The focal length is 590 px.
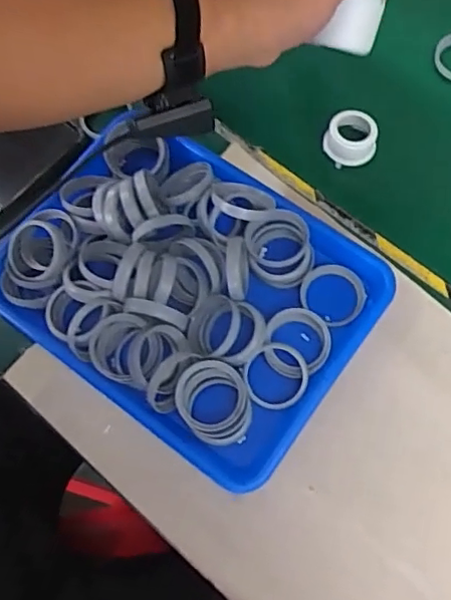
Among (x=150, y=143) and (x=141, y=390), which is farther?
(x=150, y=143)

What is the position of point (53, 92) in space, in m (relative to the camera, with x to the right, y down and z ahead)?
(-0.122, -0.147, 0.422)

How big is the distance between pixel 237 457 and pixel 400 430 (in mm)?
148

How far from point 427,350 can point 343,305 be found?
0.089 m

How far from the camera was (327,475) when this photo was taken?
51.5 cm

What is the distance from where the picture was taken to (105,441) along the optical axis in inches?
21.30

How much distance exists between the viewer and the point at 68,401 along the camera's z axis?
1.813 feet

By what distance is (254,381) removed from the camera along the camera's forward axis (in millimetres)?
531

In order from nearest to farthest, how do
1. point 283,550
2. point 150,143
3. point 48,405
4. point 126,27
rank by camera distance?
1. point 126,27
2. point 283,550
3. point 48,405
4. point 150,143

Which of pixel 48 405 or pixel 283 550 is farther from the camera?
pixel 48 405

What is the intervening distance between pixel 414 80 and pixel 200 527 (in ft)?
1.726

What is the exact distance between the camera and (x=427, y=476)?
511 mm

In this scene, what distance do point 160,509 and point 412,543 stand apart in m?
0.219

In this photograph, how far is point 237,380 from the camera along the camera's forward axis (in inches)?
20.61

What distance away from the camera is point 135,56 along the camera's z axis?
17.10 inches

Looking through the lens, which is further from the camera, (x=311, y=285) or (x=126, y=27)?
(x=311, y=285)

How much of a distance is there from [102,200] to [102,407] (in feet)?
0.655

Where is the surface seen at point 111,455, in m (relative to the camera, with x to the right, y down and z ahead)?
(-0.103, 0.142, 0.538)

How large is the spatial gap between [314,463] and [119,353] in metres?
0.209

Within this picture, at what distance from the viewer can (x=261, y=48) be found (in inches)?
19.23

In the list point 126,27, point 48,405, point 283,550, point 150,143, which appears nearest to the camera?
point 126,27

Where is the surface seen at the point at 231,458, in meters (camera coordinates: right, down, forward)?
(0.005, 0.138, 0.513)

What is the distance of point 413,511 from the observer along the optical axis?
0.503 metres
